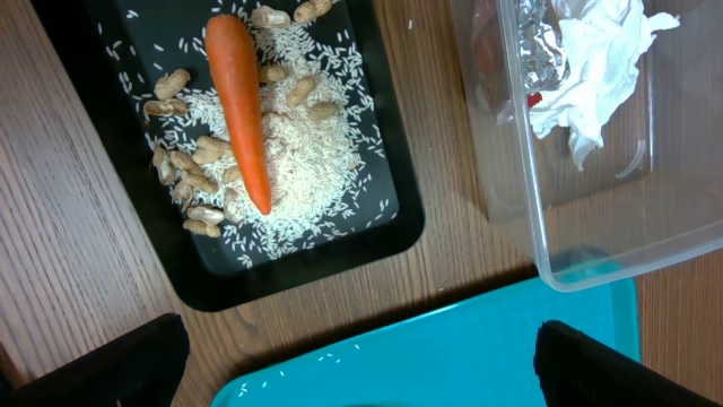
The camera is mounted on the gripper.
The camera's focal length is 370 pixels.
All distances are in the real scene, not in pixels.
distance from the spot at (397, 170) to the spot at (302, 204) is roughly 7.9 cm
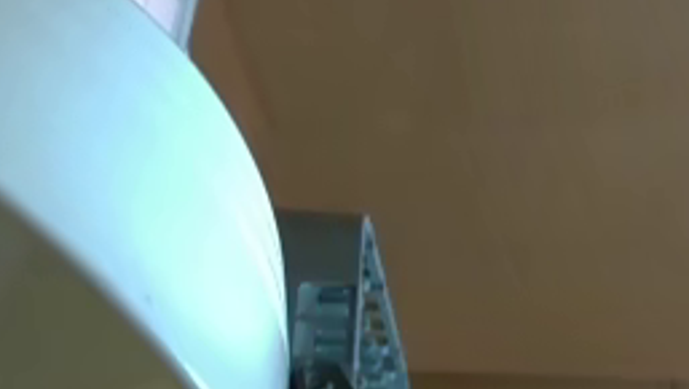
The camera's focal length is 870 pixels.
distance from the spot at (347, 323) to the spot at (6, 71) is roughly 63.7 cm
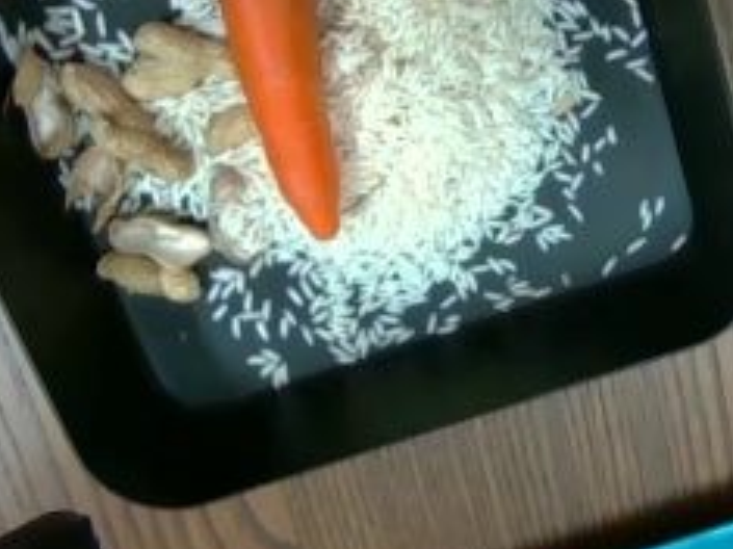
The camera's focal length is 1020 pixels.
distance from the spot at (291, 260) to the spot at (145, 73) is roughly 6.4 cm
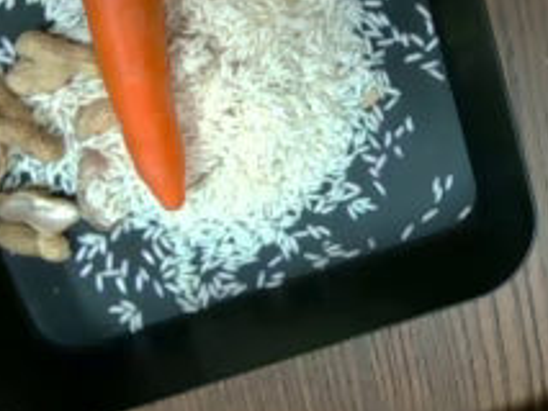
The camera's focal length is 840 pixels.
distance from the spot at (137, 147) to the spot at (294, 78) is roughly 5.5 cm
